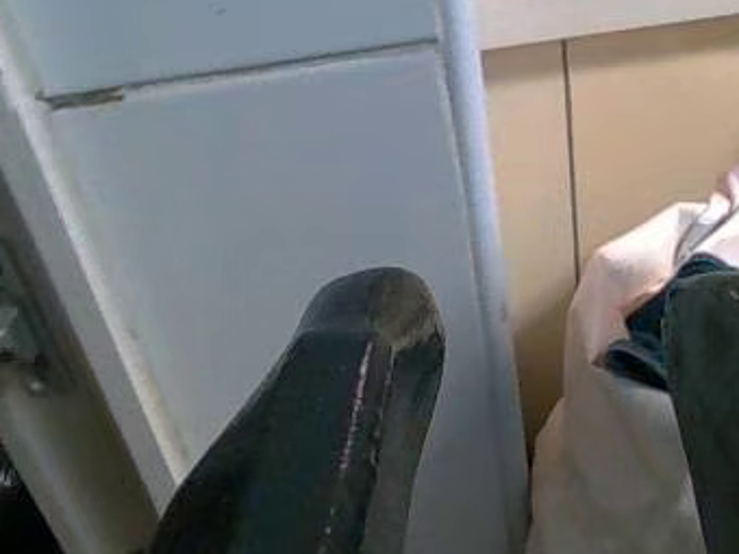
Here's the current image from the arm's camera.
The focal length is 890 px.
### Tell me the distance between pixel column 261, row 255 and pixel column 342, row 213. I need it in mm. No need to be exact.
about 32 millimetres

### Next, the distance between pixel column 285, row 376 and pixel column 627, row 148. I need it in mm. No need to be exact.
about 532 millimetres

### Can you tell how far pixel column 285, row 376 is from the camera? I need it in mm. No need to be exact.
about 78 millimetres

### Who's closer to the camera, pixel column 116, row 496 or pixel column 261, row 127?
pixel column 261, row 127

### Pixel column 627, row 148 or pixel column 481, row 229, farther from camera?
pixel column 627, row 148

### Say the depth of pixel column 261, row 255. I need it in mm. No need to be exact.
about 317 millimetres

